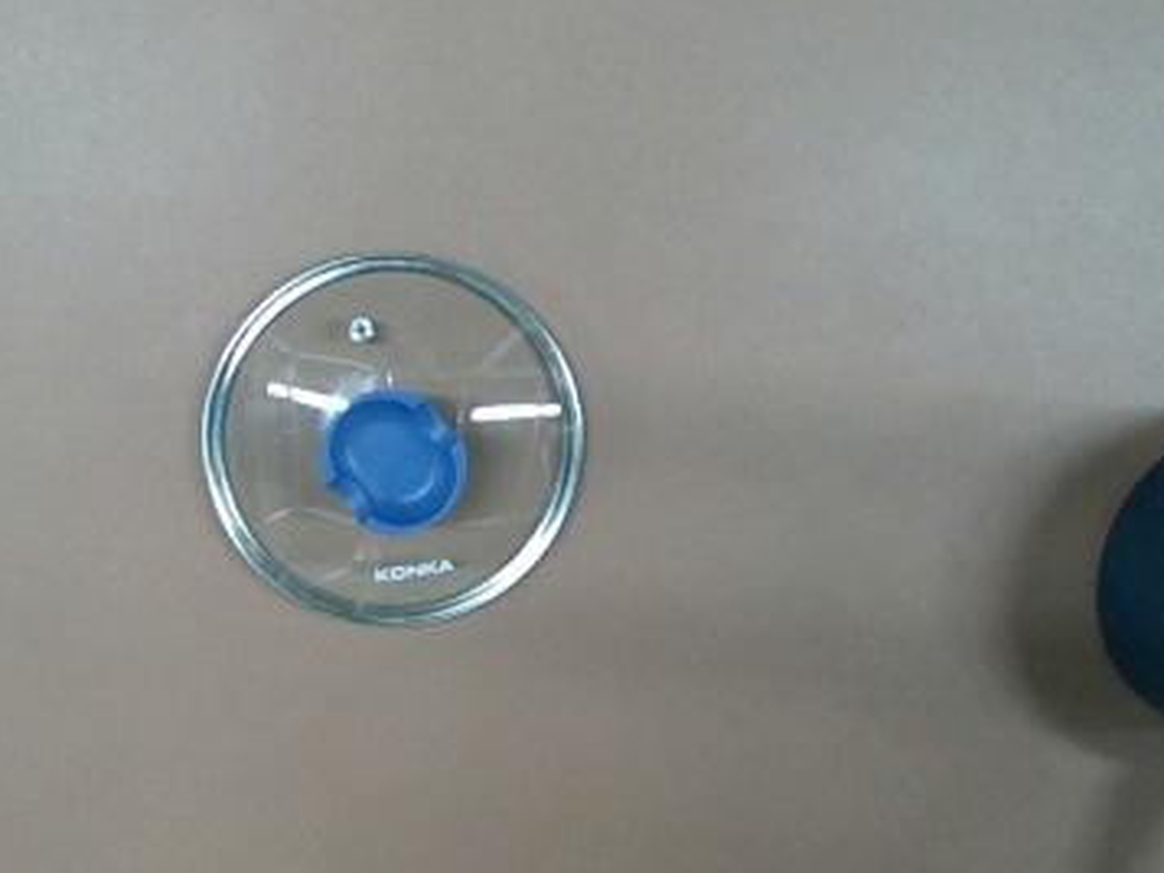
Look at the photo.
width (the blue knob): 59 mm.
